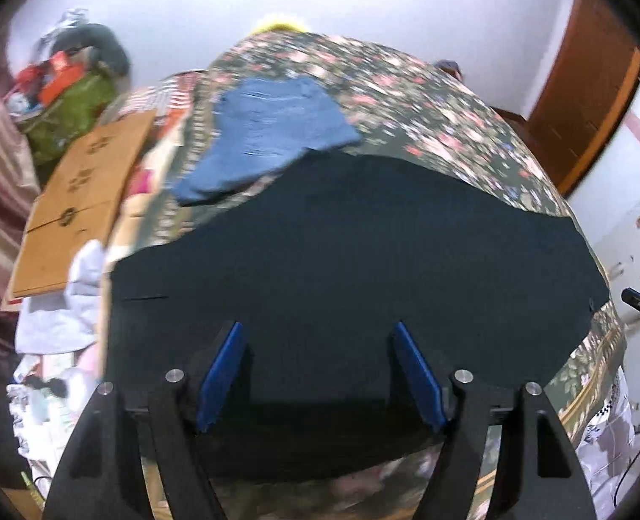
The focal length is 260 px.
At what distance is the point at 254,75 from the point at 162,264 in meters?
0.518

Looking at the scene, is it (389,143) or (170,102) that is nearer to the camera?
(389,143)

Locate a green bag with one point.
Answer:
(72,107)

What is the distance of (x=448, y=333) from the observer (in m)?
0.149

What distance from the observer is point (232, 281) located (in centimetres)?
18.1

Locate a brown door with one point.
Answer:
[585,78]

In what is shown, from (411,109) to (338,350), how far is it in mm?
445

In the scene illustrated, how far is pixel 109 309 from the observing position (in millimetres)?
181

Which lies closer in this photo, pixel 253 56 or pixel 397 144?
pixel 397 144

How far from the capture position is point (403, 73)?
1.653 ft

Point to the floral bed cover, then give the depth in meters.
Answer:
(424, 124), 0.389 meters

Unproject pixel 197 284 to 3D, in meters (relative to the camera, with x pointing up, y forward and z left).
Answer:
(-0.019, 0.185, 0.095)

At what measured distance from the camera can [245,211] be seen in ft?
0.700

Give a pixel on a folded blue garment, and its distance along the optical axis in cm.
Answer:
[271,128], 37.1 cm

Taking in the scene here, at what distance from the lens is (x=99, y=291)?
28.9 cm

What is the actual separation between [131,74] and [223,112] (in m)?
1.303

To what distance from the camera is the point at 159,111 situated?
0.597 meters

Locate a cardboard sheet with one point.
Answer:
(81, 200)

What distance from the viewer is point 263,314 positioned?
164 mm

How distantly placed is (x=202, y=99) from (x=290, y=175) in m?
0.458

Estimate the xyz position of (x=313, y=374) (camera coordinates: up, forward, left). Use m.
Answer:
(-0.066, 0.139, 0.004)

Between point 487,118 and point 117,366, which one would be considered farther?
point 487,118
